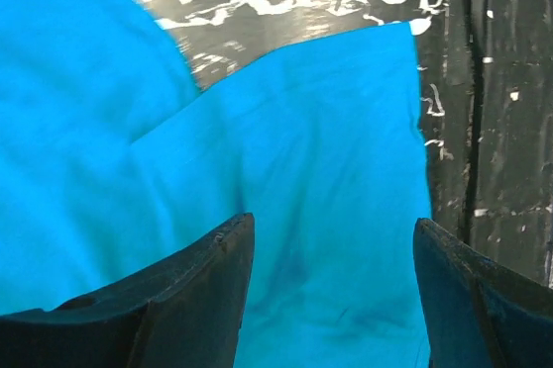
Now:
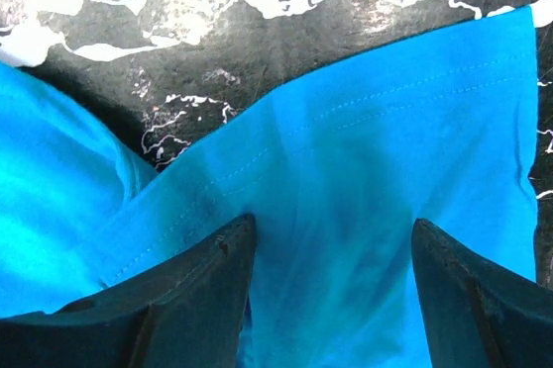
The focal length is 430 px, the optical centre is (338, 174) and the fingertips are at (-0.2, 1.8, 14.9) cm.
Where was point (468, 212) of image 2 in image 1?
[382, 149]
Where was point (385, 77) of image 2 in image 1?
[328, 55]
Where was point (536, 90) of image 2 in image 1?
[417, 72]
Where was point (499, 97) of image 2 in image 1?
[395, 73]
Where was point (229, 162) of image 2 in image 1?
[236, 98]
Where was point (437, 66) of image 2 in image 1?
[358, 51]
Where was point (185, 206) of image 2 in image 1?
[205, 123]
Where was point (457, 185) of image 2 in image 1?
[374, 129]
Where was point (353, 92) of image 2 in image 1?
[310, 62]
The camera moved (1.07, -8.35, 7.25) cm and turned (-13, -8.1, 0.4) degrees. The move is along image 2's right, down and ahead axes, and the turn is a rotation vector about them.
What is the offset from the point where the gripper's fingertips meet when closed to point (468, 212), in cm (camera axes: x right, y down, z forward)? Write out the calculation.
Match in image 1: (382, 149)
Lens distortion: small
Without the rotation = (382, 149) rotated by (13, 8.1, -0.4) degrees = (448, 45)
Shift in y = 45 - 212 = -167 px
Pixels from centre = 45 - 174 = -129 px
Depth = (focal length × move down - pixels from centre × move ahead) / shift = (430 × (-8.35) - (-129) × 7.25) / (-167) = (-3590.5 - (-935.25)) / (-167) = -2655.25 / (-167) = 15.9 cm
Right of the camera = (x - centre x) × depth / focal length = (468 - 338) × 15.9 / 430 = 4.8 cm
Down from the camera = (y - centre y) × depth / focal length = (212 - 174) × 15.9 / 430 = 1.4 cm
From the fingertips = (right, down, depth) - fingertips = (4.8, 1.4, 15.9) - (-0.2, 1.8, 14.9) = (5.0, -0.4, 1.0) cm
Would closing now pinch that exact spot? no
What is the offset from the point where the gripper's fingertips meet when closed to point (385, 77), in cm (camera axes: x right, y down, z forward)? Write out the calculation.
Match in image 1: (328, 55)
Lens distortion: small
Without the rotation = (328, 55) rotated by (13, 8.1, -0.4) degrees = (390, -61)
Shift in y = -61 - 77 = -138 px
Pixels from centre = -61 - 174 = -235 px
Depth = (focal length × move down - pixels from centre × move ahead) / shift = (430 × (-8.35) - (-235) × 7.25) / (-138) = (-3590.5 - (-1703.75)) / (-138) = -1886.75 / (-138) = 13.7 cm
Right of the camera = (x - centre x) × depth / focal length = (385 - 338) × 13.7 / 430 = 1.5 cm
Down from the camera = (y - centre y) × depth / focal length = (77 - 174) × 13.7 / 430 = -3.1 cm
From the fingertips = (right, down, depth) - fingertips = (1.5, -3.1, 13.7) - (-0.2, 1.8, 14.9) = (1.7, -4.9, -1.2) cm
Would closing now pinch that exact spot? no
